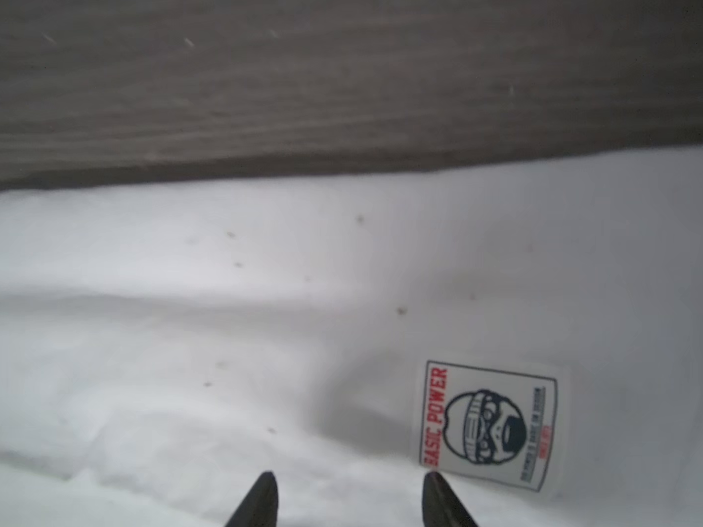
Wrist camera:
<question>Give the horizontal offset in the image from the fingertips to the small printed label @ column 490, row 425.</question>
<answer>4.4 cm to the right.</answer>
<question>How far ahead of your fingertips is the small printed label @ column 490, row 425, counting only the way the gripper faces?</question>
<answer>1.5 cm.</answer>
